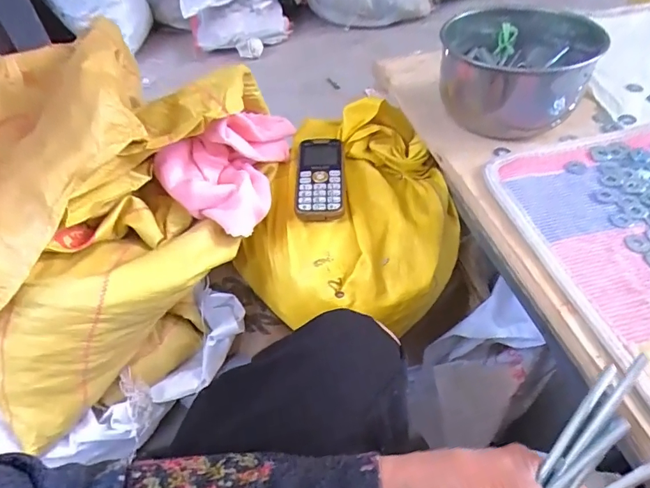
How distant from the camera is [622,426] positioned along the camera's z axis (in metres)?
0.26

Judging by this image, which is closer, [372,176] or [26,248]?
[26,248]

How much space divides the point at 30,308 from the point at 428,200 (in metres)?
0.45

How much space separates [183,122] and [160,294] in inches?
7.43

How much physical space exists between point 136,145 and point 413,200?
33.3 centimetres

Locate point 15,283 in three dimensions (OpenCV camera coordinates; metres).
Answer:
(-0.275, 0.035, 0.391)

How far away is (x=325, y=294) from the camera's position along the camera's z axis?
0.49 m

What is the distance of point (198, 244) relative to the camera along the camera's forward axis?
454mm

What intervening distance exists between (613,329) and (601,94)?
38.0 centimetres

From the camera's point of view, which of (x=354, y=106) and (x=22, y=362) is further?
(x=354, y=106)

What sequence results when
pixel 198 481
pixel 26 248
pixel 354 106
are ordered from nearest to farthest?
pixel 198 481 → pixel 26 248 → pixel 354 106

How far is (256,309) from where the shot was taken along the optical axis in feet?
1.86

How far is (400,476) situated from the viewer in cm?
25.7

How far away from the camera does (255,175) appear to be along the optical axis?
53.4 cm

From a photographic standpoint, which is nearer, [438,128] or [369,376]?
[369,376]

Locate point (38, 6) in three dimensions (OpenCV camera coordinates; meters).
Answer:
(-0.883, -0.733, 1.361)

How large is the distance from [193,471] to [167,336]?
11.19 inches

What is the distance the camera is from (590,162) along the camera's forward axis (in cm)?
46.4

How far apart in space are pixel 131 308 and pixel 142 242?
0.08 meters

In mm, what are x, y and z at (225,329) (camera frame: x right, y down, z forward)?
(-120, 102, 530)

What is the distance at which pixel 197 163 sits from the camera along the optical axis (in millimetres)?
511

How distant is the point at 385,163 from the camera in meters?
0.60

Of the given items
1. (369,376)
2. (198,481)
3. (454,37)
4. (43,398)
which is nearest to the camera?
(198,481)
